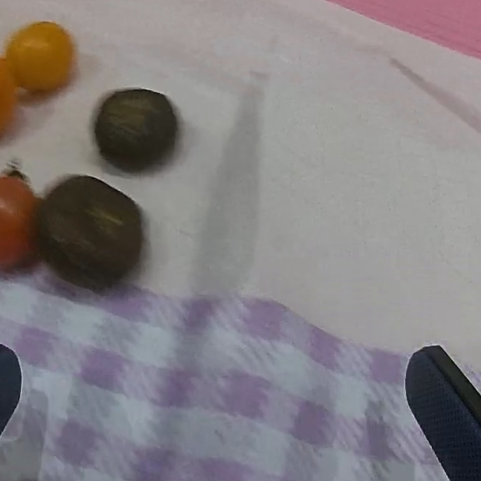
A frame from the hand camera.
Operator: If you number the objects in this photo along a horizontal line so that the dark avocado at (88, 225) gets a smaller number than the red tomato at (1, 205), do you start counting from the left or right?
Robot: right
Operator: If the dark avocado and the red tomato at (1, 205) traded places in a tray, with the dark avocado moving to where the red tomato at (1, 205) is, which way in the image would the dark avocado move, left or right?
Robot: left
